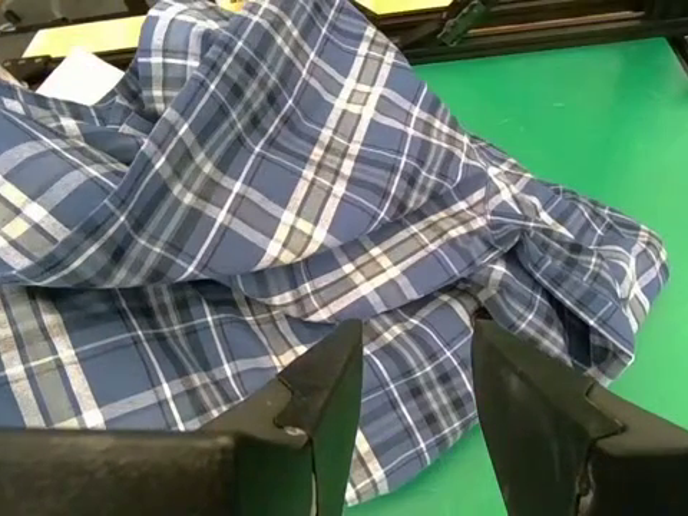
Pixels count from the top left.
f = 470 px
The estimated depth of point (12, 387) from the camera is 17.3 cm.
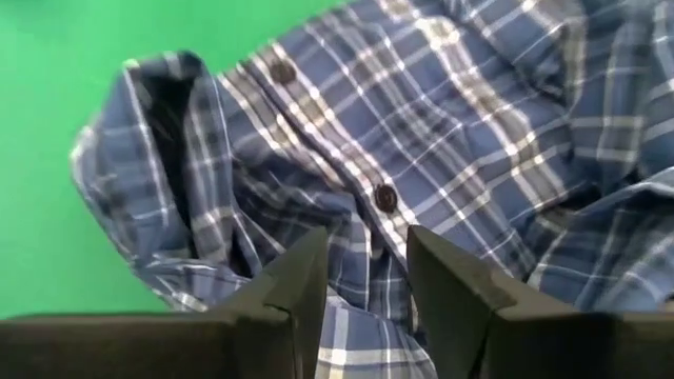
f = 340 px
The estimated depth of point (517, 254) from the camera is 22.2 cm.
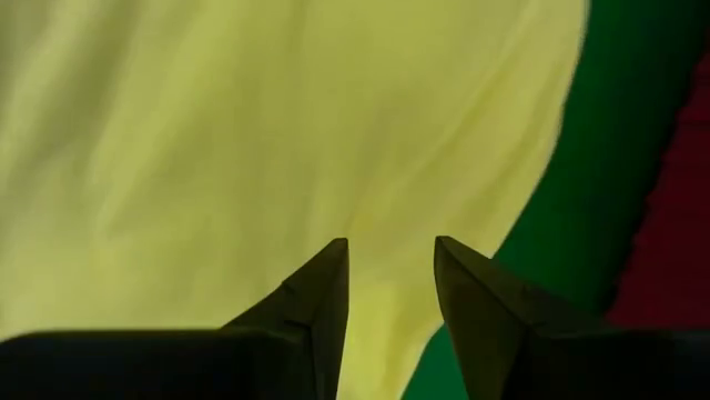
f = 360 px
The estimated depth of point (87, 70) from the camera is 13.2 cm.
